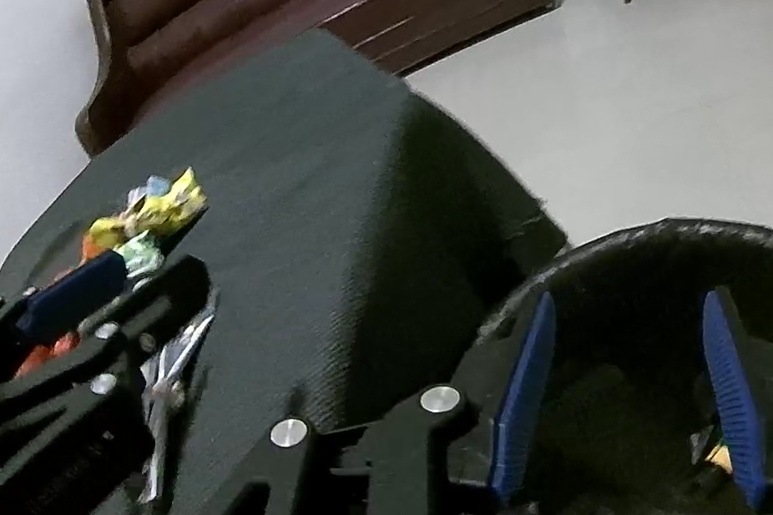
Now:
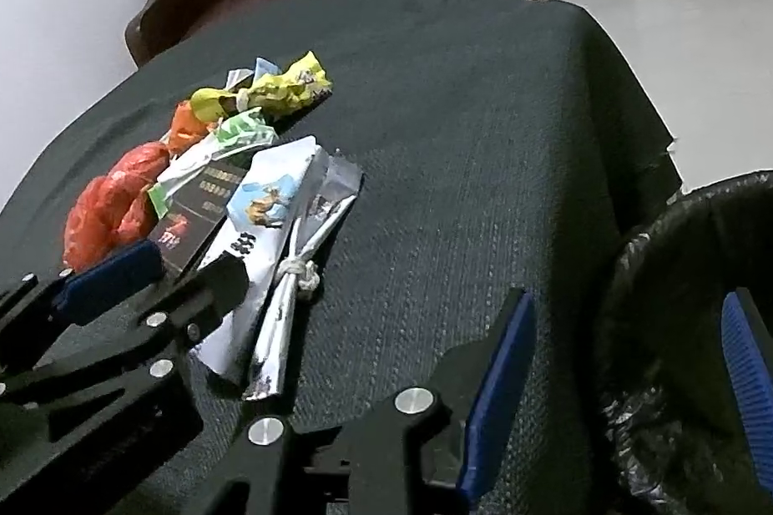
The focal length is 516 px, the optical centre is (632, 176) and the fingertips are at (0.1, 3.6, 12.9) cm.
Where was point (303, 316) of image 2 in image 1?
[175, 430]
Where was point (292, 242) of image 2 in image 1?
[161, 367]
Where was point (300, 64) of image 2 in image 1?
[180, 183]
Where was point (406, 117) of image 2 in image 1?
[258, 230]
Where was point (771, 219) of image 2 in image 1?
[639, 276]
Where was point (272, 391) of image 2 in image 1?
[153, 496]
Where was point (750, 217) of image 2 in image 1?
[615, 278]
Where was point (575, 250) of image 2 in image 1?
[402, 352]
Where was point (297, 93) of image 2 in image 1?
[176, 214]
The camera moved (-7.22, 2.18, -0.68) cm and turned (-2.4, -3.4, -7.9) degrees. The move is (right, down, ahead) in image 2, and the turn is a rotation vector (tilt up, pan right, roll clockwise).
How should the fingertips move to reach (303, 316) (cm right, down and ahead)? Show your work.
In image 1: (175, 430)
Lens distortion: too large to triangulate
Depth ≈ 14.5 cm
Right of the camera ≈ -11.2 cm
Down from the camera ≈ 4.8 cm
Offset = (right, down, depth) - fingertips = (-11.2, 4.8, 14.5) - (0.1, 3.6, 12.9) = (-11.3, 1.2, 1.6) cm
Between the fingers? no
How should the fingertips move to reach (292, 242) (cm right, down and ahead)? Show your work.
In image 1: (161, 367)
Lens distortion: too large to triangulate
Depth ≈ 15.3 cm
Right of the camera ≈ -12.0 cm
Down from the camera ≈ 2.3 cm
Offset = (right, down, depth) - fingertips = (-12.0, 2.3, 15.3) - (0.1, 3.6, 12.9) = (-12.1, -1.3, 2.4) cm
Between the fingers? no
